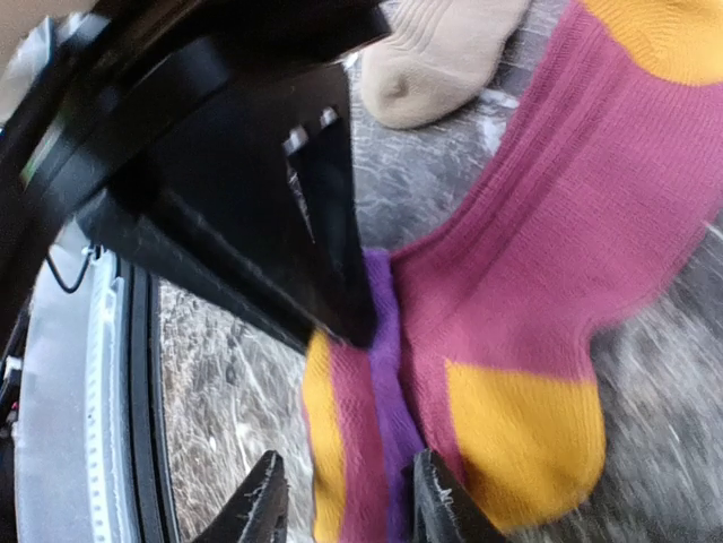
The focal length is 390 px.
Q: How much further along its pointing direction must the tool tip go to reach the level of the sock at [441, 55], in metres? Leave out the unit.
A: 0.112
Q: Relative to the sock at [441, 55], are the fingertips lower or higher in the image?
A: lower
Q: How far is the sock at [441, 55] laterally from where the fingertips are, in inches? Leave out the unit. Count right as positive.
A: +1.5
